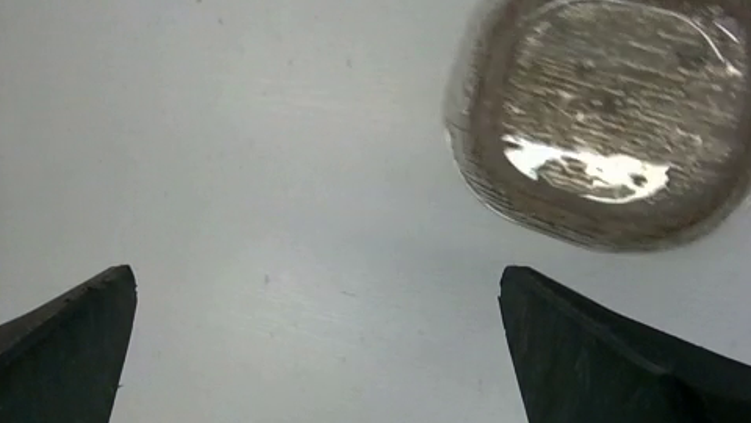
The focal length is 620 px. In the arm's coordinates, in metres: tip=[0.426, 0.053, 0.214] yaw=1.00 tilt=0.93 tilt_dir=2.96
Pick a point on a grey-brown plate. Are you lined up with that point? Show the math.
Grey-brown plate: pixel (621, 83)
Going straight down, the gripper lands at: (495, 226)
Gap right in the picture ≈ 0.066 m
Gap up in the picture ≈ 0.075 m
Picture right, in the arm's axes = (cos(yaw), sin(yaw)) = (cos(1.00), sin(1.00)) = (0.540, 0.841)
Picture up, in the arm's axes = (-sin(yaw), cos(yaw)) = (-0.841, 0.540)
Move = gap right × picture right + gap up × picture up = 0.066 × (0.540, 0.841) + 0.075 × (-0.841, 0.540) = (-0.027, 0.096) m
New position = tip + move = (0.426, 0.053) + (-0.027, 0.096) = (0.399, 0.149) m
Distance to move = √((-0.027)² + 0.096²) = 0.100 m
Lined up (within 0.02 m)? 0.100 ≥ 0.02, so no
